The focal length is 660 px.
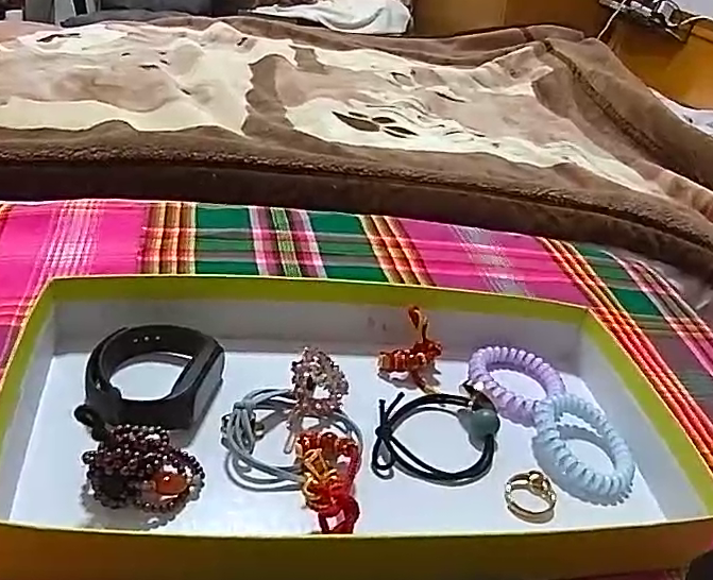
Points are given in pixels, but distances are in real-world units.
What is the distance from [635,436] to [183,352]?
21.9 cm

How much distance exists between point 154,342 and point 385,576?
0.15 metres

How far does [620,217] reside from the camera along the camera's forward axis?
2.148 feet

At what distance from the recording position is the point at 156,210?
425mm

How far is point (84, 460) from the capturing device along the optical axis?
0.677ft

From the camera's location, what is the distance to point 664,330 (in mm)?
422

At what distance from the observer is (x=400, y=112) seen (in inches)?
43.51

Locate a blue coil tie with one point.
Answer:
(584,449)

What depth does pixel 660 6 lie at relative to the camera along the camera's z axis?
172.8 cm

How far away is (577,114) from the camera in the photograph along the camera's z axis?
1.46 m

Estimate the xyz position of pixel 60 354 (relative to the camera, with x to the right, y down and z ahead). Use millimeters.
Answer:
(-136, 26, 280)

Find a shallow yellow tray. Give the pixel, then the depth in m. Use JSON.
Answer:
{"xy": [338, 559], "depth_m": 0.185}

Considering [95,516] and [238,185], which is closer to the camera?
[95,516]

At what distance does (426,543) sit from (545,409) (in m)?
0.12

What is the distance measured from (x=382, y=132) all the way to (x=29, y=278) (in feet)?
2.33

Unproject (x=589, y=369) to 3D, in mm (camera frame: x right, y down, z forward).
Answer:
(127, 37, 339)

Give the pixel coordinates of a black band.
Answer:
(157,378)

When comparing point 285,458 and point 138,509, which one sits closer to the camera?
point 138,509

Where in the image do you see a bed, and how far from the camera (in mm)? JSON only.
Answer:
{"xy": [253, 118], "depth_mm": 860}

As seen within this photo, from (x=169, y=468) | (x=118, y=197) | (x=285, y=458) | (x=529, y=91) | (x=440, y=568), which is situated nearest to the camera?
(x=440, y=568)

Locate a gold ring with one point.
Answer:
[529,492]

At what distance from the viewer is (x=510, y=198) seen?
2.068 ft
